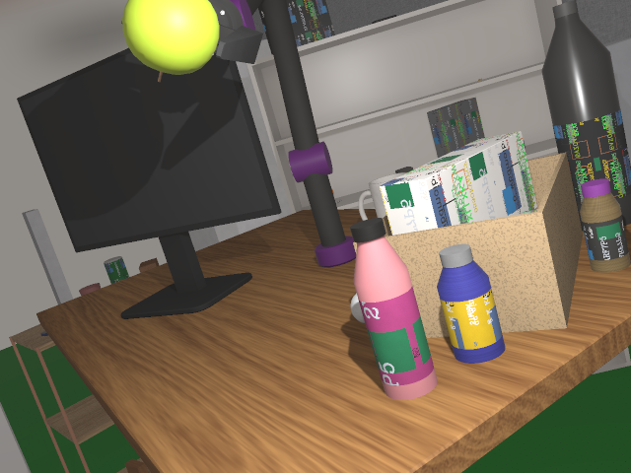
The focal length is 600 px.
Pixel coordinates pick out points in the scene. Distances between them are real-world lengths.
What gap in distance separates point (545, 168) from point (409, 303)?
41.2cm

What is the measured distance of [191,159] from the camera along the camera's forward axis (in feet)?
3.343

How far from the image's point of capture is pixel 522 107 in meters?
1.923

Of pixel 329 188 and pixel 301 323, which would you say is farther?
pixel 329 188

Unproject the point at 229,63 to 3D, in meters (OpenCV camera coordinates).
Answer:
(-0.133, -0.267, 0.923)

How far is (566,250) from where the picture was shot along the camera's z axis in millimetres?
668

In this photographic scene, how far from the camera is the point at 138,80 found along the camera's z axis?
1.020m

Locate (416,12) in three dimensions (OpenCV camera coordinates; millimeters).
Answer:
(288, -638, 1700)

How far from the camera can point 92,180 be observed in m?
1.155

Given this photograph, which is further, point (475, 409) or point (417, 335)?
point (417, 335)

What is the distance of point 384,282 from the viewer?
1.695 feet

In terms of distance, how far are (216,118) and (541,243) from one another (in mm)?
581

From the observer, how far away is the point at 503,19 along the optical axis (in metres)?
1.867

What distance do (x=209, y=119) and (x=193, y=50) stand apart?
0.480 meters

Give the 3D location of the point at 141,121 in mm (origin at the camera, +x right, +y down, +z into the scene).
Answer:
(-305, -201, 1046)

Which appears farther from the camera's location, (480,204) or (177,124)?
(177,124)

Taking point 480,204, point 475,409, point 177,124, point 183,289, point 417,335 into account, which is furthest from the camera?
point 183,289

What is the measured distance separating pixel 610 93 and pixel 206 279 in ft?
2.571

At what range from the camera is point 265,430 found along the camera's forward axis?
56.1 centimetres

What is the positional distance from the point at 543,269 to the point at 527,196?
9.42 inches

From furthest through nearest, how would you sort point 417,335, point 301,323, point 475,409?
1. point 301,323
2. point 417,335
3. point 475,409

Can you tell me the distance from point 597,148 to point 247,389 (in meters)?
0.558

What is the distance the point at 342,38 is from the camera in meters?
1.752
